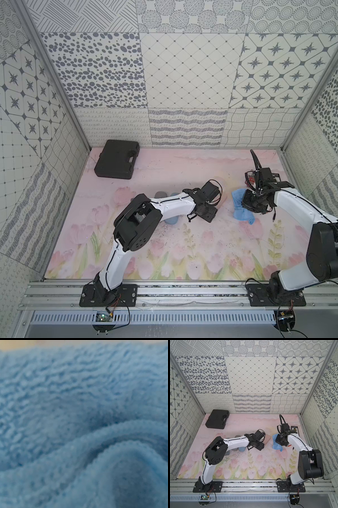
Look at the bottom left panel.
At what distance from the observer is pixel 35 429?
0.060 meters

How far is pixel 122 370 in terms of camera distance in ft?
0.200

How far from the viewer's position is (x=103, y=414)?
0.218 ft

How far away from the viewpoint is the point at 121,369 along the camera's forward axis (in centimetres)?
6.1

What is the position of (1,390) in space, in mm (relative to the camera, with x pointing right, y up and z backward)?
(-24, 9, -55)

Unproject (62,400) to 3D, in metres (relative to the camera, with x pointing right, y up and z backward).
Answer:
(-0.007, 0.007, -0.061)

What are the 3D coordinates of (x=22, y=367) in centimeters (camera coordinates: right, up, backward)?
(-1.8, 1.5, -5.6)

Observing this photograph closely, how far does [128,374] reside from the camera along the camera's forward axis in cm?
6.2

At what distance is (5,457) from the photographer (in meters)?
0.060

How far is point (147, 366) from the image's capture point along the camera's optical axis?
2.40 inches

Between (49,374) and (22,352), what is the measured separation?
10mm

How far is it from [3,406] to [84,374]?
0.025m

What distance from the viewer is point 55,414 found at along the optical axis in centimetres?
6.1

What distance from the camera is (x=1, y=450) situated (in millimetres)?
59
